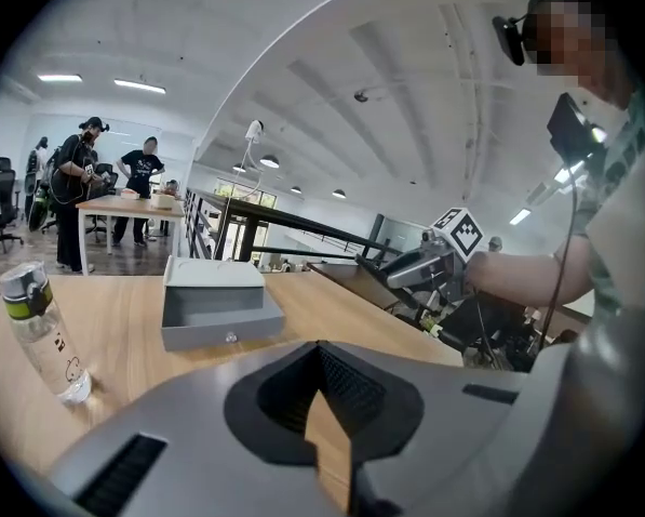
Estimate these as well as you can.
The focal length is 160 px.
Q1. Depth ordering question: the surface at 164,268 in front of the drawer at pixel 222,303 relative to the camera?
A1. no

Q2. How far off is the surface at 405,191 from whoever took this picture?
A2. 216.5 inches

Q3. Which is closest to the camera between the surface at 434,345 and the surface at 169,297?
A3. the surface at 169,297

Q4. Could you check if the surface at 334,280 is closer to the camera than 20 inches?
A4. no

Q5. Find which of the surface at 348,267 and the surface at 171,281 lies farther from the camera.
A5. the surface at 348,267

